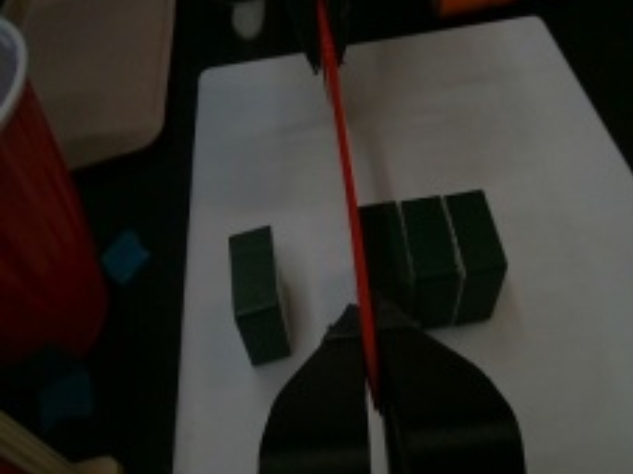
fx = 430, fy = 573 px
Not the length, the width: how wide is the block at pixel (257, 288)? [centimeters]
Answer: 2.0 centimeters or so.
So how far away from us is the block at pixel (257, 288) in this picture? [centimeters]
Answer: I'd estimate 18.6 centimeters.
